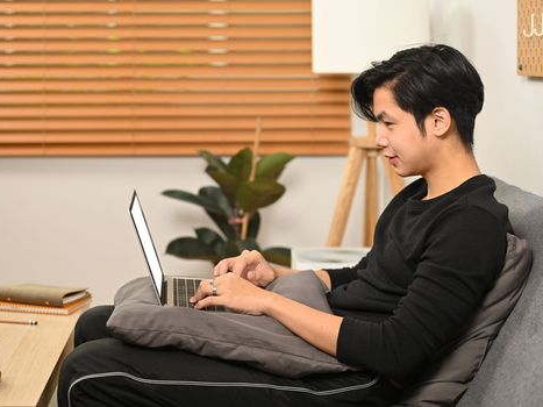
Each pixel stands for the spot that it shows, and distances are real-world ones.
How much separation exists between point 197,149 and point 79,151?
1.63 ft

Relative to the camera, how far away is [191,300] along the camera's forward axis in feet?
7.29

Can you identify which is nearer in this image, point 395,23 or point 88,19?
point 395,23

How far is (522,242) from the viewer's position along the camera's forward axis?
190cm

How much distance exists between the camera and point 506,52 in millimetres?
3012

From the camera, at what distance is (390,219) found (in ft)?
7.53

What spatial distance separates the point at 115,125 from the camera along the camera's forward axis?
4.20m

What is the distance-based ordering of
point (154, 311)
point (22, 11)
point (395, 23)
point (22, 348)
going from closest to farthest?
point (154, 311)
point (22, 348)
point (395, 23)
point (22, 11)

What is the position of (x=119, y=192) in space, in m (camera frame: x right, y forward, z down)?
(-0.65, 4.25, -0.05)

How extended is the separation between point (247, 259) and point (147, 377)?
1.92ft

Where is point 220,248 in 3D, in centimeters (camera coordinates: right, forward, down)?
(-20, 397, 18)

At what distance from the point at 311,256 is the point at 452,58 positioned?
4.84 feet

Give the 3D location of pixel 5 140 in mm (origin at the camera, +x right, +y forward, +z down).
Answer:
(-1118, 4178, -266)

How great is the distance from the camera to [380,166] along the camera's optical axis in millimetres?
4378

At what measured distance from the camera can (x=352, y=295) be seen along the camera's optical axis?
2191mm

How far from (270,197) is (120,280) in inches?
31.9

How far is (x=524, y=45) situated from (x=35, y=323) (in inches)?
58.4

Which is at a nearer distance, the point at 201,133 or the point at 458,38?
the point at 458,38

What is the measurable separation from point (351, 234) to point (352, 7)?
1.20 metres

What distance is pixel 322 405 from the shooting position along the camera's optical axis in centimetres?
188

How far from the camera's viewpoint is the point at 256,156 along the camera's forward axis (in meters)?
4.02

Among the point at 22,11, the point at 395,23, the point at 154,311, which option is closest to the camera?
the point at 154,311

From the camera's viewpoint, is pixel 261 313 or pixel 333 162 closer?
pixel 261 313
